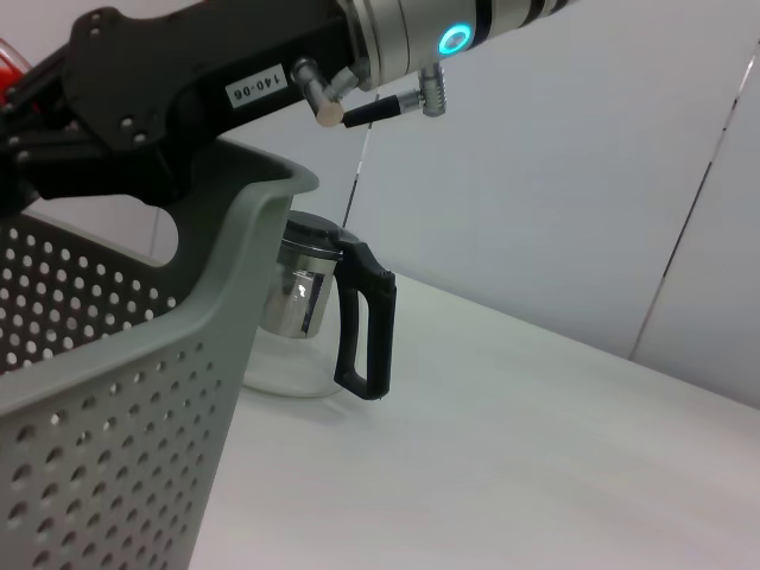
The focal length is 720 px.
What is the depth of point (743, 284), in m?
0.805
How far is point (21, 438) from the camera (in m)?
0.161
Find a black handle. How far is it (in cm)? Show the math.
Location: (360, 273)
Endpoints: (365, 245), (365, 399)
Apparent size = 399 - 245 = 154 px
Physical size ~ 10.8 cm
Distance from the camera = focal length * physical size / apparent size = 720 * 10.8 / 154 = 50.5 cm
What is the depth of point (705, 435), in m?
0.667
